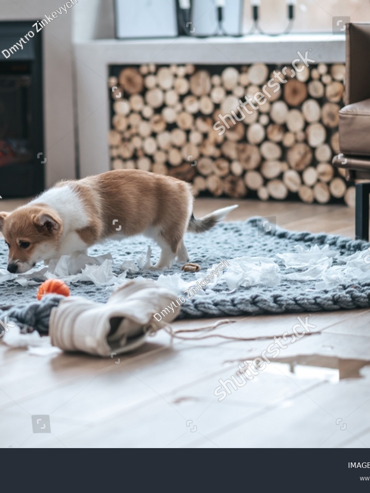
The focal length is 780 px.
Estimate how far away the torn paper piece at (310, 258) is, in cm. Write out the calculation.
Edge pixels: (276, 255), (336, 255)
Actual size ≈ 17.9 cm
Apparent size = 336 - 276 = 60 px
Distance from the camera = focal length * actual size / apparent size = 780 * 17.9 / 60 = 232.7 cm
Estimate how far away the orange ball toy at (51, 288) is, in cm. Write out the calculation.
Edge pixels: (36, 294), (69, 290)
Actual size ≈ 8.1 cm
Apparent size = sqrt((69 - 36)^2 + (294 - 290)^2) = 33 px
Distance from the camera = focal length * actual size / apparent size = 780 * 8.1 / 33 = 191.5 cm
